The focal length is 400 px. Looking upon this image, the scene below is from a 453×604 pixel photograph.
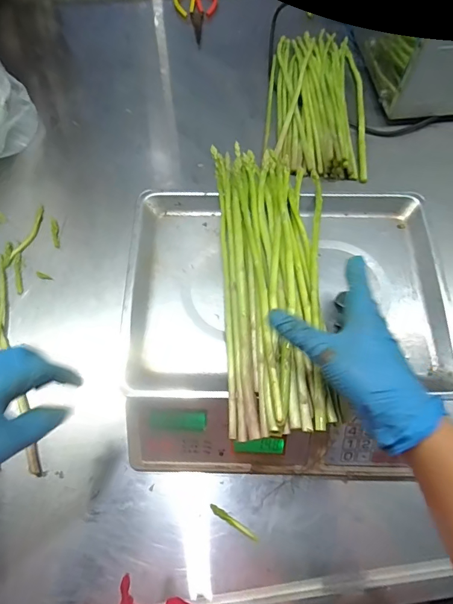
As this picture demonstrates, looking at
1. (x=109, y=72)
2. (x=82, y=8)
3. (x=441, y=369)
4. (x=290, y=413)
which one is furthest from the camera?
(x=82, y=8)

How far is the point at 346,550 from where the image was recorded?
0.418m

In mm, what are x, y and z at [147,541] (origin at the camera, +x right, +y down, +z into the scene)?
(-84, 255, 424)

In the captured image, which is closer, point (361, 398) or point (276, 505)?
point (361, 398)

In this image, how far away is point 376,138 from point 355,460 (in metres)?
0.531

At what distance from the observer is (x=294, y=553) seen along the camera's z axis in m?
0.420

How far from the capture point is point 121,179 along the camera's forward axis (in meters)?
0.632

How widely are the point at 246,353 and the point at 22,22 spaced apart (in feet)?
2.929

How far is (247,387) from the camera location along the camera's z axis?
362 millimetres

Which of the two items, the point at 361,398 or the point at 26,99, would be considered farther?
the point at 26,99

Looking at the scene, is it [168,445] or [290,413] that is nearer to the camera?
[290,413]

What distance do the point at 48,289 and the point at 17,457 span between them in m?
0.217

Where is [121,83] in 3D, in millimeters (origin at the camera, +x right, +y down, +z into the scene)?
(-190, -394, 717)

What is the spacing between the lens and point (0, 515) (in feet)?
1.421

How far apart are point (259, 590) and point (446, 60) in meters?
0.727

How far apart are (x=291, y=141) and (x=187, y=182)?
0.600 ft

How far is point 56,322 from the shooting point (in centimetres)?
53.2

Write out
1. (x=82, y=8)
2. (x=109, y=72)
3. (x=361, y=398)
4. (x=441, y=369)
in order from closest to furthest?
(x=361, y=398)
(x=441, y=369)
(x=109, y=72)
(x=82, y=8)

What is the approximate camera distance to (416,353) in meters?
0.407

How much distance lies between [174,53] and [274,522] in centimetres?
77.9

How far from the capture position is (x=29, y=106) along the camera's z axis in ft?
2.111

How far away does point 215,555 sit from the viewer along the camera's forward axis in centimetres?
41.9

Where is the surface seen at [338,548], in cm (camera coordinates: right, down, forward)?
(11.9, 26.0, 42.0)
